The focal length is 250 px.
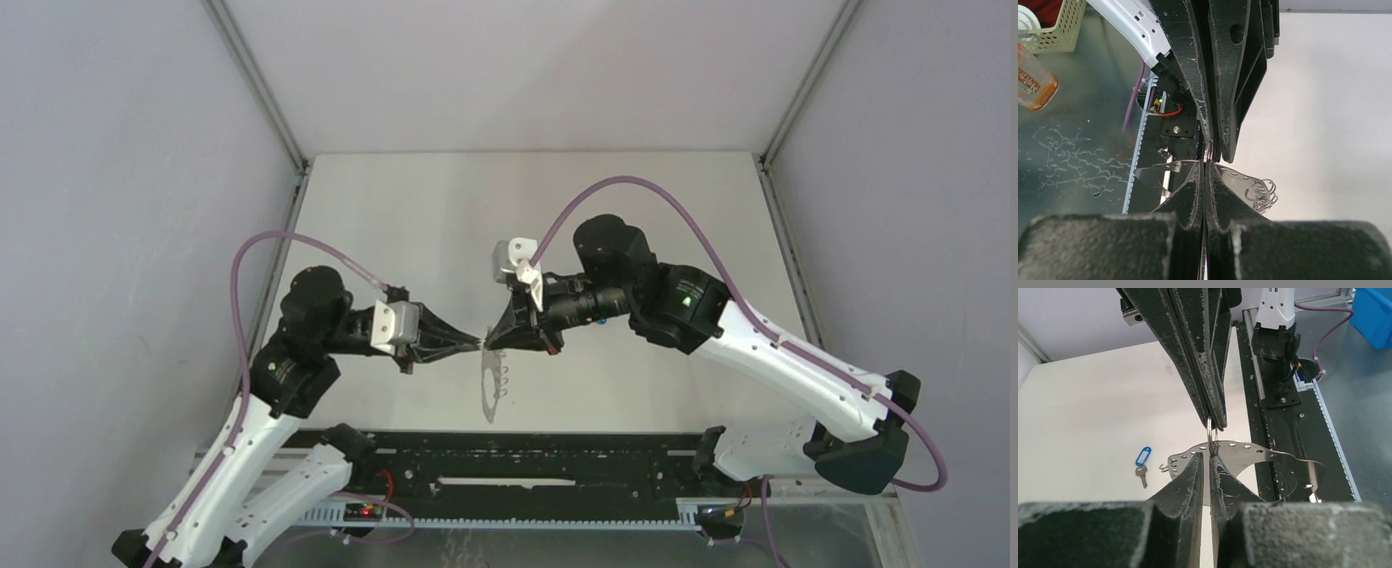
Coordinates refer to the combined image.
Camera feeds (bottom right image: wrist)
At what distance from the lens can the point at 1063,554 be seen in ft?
0.10

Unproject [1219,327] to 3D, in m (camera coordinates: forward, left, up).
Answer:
(0.158, -0.009, 0.064)

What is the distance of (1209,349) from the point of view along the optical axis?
121mm

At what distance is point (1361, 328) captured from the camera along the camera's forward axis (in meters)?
0.61

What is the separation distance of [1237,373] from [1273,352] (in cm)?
16.0

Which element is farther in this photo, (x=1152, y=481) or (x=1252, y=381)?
(x=1252, y=381)

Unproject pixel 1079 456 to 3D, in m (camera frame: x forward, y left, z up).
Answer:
(0.595, 0.296, -0.067)

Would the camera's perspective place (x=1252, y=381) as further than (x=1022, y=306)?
No

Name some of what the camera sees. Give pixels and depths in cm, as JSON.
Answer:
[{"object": "blue key", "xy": [1142, 463], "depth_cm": 53.9}]

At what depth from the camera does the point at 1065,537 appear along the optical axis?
31 millimetres

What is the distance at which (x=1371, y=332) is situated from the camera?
57.6 centimetres

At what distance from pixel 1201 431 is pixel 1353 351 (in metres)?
0.41

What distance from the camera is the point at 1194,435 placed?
55.6cm

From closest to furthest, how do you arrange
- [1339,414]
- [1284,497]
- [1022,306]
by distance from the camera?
1. [1284,497]
2. [1339,414]
3. [1022,306]

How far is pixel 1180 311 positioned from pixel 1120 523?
0.342 ft

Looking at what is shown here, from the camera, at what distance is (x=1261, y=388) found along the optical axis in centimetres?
58.9

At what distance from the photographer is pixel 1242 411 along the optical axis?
1.861ft

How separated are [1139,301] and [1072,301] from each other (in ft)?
2.66
